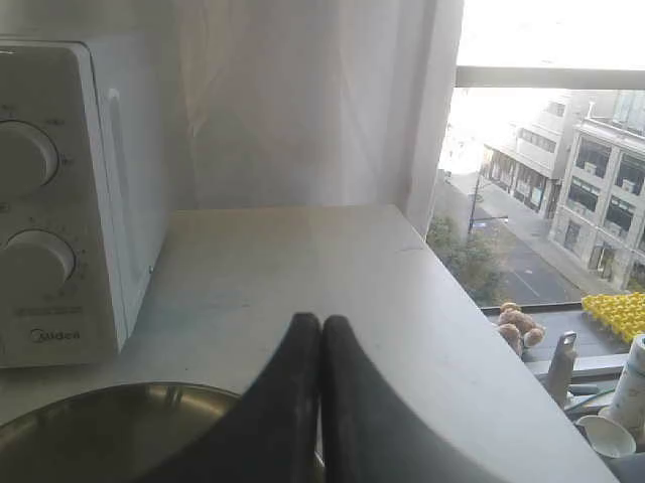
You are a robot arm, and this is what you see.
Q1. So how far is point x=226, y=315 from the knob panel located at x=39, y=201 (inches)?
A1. Estimated: 8.2 inches.

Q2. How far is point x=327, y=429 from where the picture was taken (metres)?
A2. Roughly 0.089 metres.

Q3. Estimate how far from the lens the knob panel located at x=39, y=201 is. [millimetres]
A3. Around 338 millimetres.

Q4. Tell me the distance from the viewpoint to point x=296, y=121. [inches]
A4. 29.5 inches from the camera.

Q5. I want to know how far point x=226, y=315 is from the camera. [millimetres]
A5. That's 489 millimetres.

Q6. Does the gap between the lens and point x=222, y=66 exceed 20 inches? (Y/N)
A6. Y

